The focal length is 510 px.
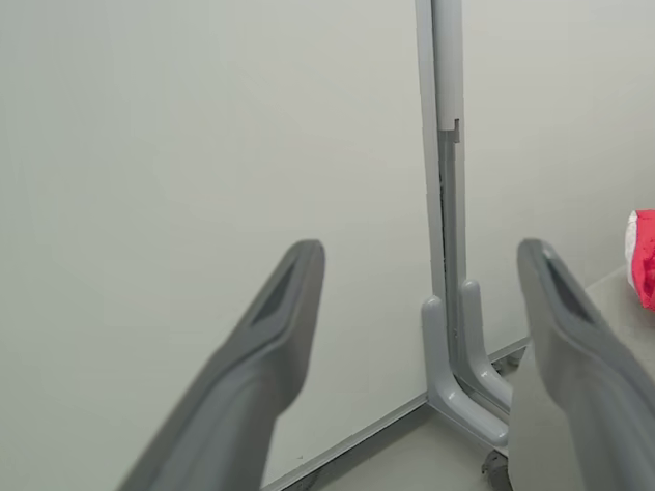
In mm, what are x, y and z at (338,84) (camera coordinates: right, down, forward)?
(14, -191, 600)

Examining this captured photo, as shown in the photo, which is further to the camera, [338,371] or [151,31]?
[338,371]

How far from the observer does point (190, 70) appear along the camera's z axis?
526 millimetres

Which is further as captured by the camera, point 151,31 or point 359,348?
point 359,348

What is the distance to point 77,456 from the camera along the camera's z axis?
1.901 feet

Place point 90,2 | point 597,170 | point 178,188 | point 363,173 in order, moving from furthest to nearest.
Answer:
point 597,170
point 363,173
point 178,188
point 90,2

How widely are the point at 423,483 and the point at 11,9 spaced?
73.4cm

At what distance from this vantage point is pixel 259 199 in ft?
1.950

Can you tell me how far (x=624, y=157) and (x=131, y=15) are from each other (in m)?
0.884

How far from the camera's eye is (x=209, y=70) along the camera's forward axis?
0.533 m

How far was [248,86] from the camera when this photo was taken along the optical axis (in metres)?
0.555

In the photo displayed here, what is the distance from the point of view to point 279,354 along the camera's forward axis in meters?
0.084

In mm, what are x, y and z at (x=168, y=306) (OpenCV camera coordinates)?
(-163, 63, 581)

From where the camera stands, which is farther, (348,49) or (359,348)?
(359,348)

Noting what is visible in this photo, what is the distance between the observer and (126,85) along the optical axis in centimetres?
50.6

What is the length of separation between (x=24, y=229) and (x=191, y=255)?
0.479ft

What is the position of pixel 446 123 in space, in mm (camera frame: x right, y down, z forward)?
(167, -173, 692)

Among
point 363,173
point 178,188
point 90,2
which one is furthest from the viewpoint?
point 363,173

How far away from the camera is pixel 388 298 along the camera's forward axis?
72.3 centimetres

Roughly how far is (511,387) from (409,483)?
0.217m

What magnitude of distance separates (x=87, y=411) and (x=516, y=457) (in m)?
0.448

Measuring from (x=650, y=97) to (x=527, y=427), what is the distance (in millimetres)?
783

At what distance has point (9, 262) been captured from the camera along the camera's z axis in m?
0.504
